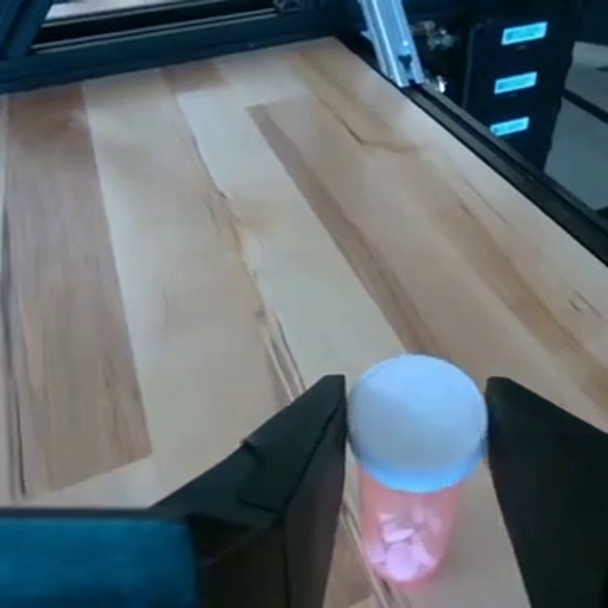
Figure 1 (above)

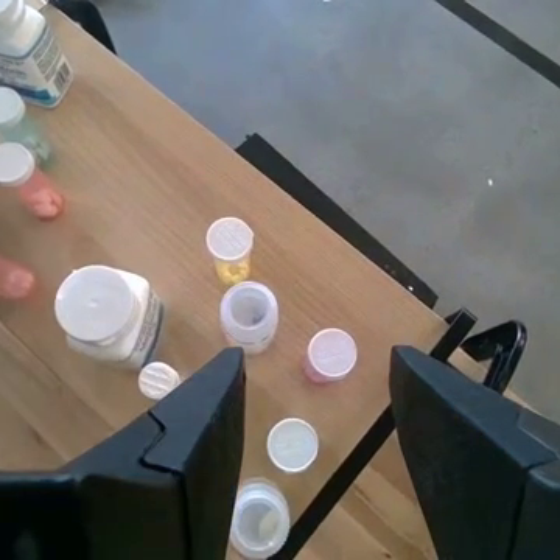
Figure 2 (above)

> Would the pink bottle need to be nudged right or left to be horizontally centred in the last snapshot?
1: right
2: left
1: right
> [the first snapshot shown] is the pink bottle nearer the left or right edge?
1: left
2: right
2: right
